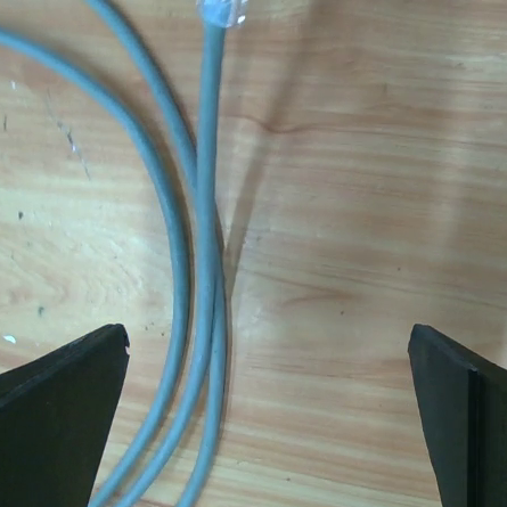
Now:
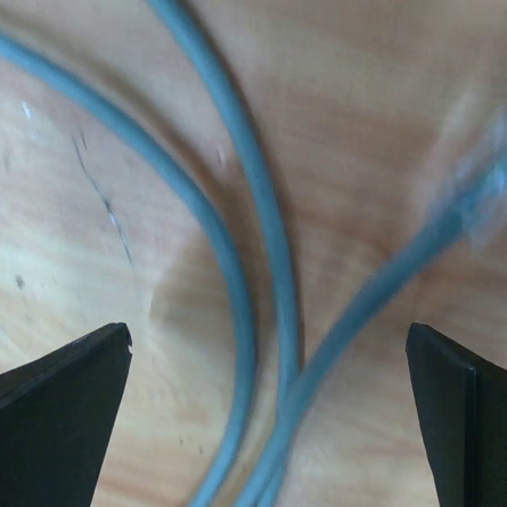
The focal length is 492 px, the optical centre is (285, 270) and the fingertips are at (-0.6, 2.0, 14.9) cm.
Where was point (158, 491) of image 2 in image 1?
[138, 384]
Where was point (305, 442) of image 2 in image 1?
[239, 307]
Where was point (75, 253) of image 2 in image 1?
[53, 182]
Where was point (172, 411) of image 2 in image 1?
[136, 301]
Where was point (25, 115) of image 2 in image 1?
[13, 89]
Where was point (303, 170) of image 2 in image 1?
[188, 75]
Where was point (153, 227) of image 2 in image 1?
[100, 146]
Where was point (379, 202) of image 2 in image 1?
[243, 83]
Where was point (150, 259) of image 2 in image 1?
[102, 172]
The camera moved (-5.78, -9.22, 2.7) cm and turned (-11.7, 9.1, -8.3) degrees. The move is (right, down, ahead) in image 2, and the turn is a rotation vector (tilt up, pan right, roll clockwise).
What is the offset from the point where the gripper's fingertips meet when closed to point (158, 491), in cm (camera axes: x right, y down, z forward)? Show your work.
Match in image 1: (138, 384)
Lens distortion: small
Without the rotation = (138, 384) rotated by (11.7, -9.1, 8.3) degrees = (44, 257)
Parallax in y = 257 - 491 = -234 px
Pixels from centre = 257 - 270 = -13 px
Depth = (focal length * move down - pixels from centre * move ahead) / parallax = (492 * (-9.22) - (-13) * 2.7) / (-234) = (-4536.24 - (-35.1)) / (-234) = -4501.14 / (-234) = 19.2 cm
Right of the camera = (x - centre x) * depth / focal length = (158 - 285) * 19.2 / 492 = -5.0 cm
Down from the camera = (y - centre y) * depth / focal length = (491 - 270) * 19.2 / 492 = 8.6 cm
From the fingertips = (right, down, depth) - fingertips = (-5.0, 8.6, 19.2) - (-0.6, 2.0, 14.9) = (-4.4, 6.6, 4.3) cm
Between the fingers? no
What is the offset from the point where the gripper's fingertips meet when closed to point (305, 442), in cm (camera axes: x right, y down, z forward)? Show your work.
Match in image 1: (239, 307)
Lens distortion: small
Without the rotation = (239, 307) rotated by (11.7, -9.1, 8.3) degrees = (160, 193)
Parallax in y = 193 - 442 = -249 px
Pixels from centre = 193 - 270 = -77 px
Depth = (focal length * move down - pixels from centre * move ahead) / parallax = (492 * (-9.22) - (-77) * 2.7) / (-249) = (-4536.24 - (-207.9)) / (-249) = -4328.34 / (-249) = 17.4 cm
Right of the camera = (x - centre x) * depth / focal length = (305 - 285) * 17.4 / 492 = 0.7 cm
Down from the camera = (y - centre y) * depth / focal length = (442 - 270) * 17.4 / 492 = 6.1 cm
From the fingertips = (right, down, depth) - fingertips = (0.7, 6.1, 17.4) - (-0.6, 2.0, 14.9) = (1.3, 4.1, 2.5) cm
Between the fingers? no
